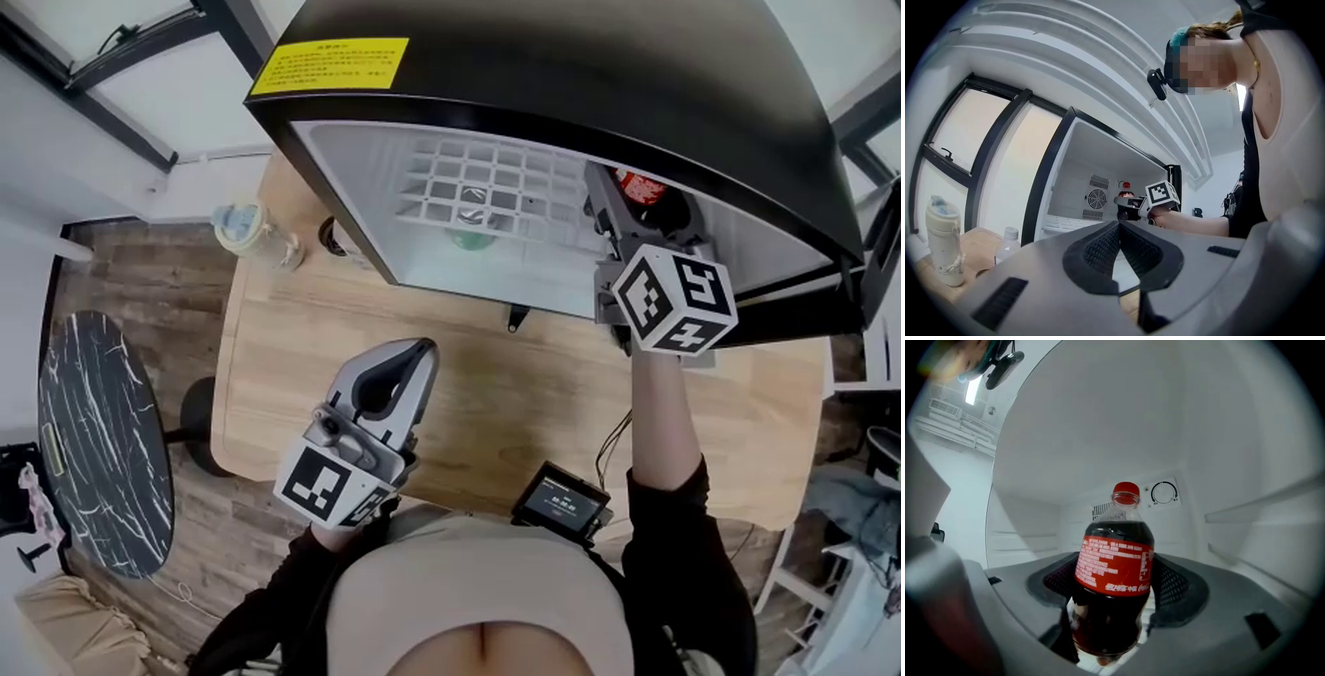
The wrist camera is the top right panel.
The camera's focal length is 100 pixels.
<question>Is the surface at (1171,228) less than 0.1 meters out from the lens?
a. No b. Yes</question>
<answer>a.</answer>
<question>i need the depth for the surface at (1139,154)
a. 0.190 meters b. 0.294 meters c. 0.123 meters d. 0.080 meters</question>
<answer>b.</answer>
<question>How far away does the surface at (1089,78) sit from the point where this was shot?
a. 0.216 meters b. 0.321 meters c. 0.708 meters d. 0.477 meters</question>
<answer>c.</answer>
